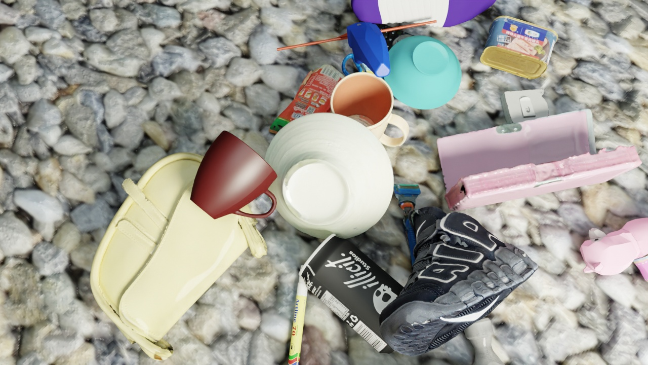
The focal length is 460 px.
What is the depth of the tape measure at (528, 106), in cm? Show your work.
Edge pixels: (502, 109), (545, 100)
True size ~ 6.5 cm
Size in the image = sqrt((545 - 502)**2 + (109 - 100)**2) = 44 px
Distance = focal length * true size / size in the image = 460 * 6.5 / 44 = 68.0 cm
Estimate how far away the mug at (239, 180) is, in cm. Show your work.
Edge pixels: (223, 130), (223, 216)
True size ~ 10.5 cm
Size in the image = 216 - 130 = 86 px
Distance = focal length * true size / size in the image = 460 * 10.5 / 86 = 56.2 cm
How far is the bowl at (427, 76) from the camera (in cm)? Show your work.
Edge pixels: (384, 77), (461, 77)
True size ~ 11.5 cm
Size in the image = 461 - 384 = 77 px
Distance = focal length * true size / size in the image = 460 * 11.5 / 77 = 68.7 cm
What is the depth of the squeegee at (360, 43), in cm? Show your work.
Edge pixels: (277, 50), (435, 21)
True size ~ 22.1 cm
Size in the image = sqrt((435 - 277)**2 + (50 - 21)**2) = 161 px
Distance = focal length * true size / size in the image = 460 * 22.1 / 161 = 63.1 cm
